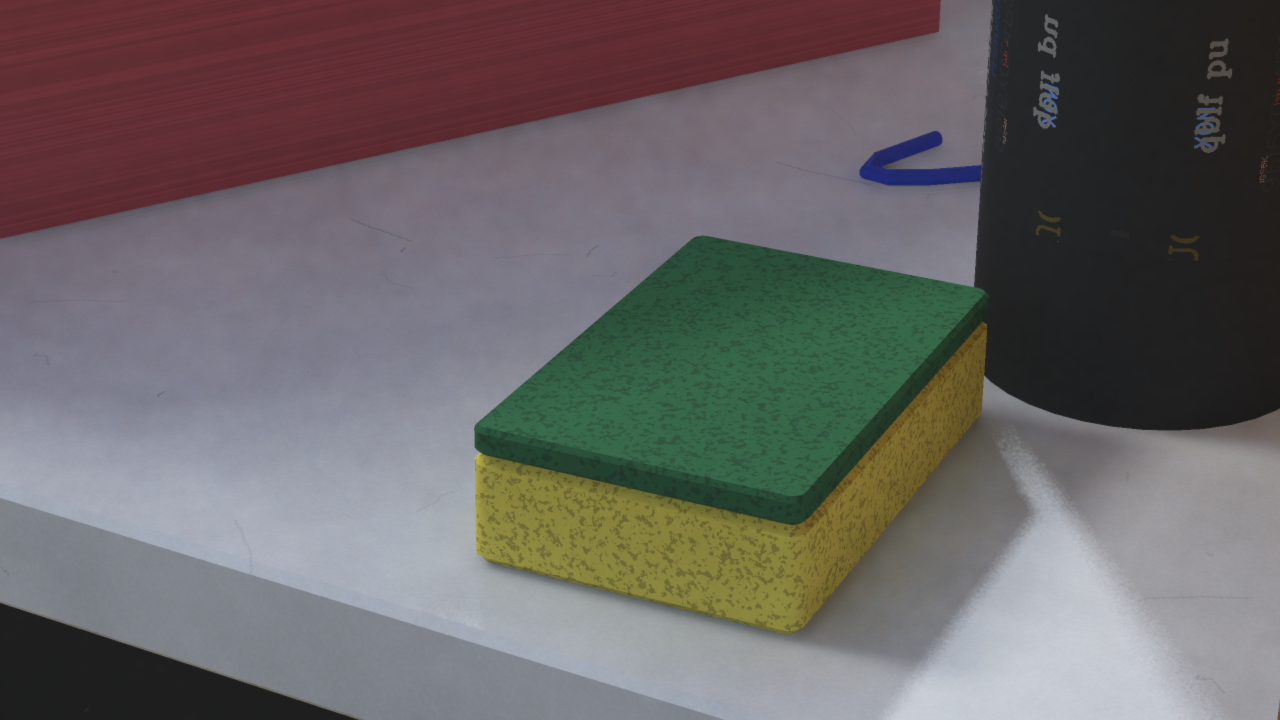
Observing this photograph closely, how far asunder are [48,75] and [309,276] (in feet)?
0.26

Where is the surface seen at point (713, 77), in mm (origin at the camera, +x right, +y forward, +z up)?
(21, 838, 79)

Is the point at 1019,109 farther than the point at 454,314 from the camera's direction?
No

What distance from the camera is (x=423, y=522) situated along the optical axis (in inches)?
23.85

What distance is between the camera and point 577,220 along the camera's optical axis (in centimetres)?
74.9

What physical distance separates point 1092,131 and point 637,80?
0.22 m

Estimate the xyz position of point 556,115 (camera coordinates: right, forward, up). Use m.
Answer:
(-0.023, 0.813, 0.066)

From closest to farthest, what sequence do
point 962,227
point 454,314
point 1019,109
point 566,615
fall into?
point 566,615 < point 1019,109 < point 454,314 < point 962,227

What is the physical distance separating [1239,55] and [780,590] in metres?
0.15

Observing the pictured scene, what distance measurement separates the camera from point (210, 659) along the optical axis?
1.983ft

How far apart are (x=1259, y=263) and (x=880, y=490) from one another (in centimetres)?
10.4

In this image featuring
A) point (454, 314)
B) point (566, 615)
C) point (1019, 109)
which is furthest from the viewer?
point (454, 314)

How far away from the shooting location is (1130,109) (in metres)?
0.62

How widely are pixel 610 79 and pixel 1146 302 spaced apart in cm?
22.6

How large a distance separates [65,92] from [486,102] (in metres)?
0.12

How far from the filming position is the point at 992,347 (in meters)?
0.66

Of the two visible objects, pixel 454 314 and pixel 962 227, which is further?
pixel 962 227

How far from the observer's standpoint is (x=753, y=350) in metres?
0.61

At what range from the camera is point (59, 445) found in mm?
635

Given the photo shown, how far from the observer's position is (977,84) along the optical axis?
84.1cm

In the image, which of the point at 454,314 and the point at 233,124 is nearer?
the point at 454,314

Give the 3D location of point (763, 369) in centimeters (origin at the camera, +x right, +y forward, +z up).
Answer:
(2.5, 60.2, -0.2)

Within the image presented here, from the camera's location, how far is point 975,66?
2.804 ft
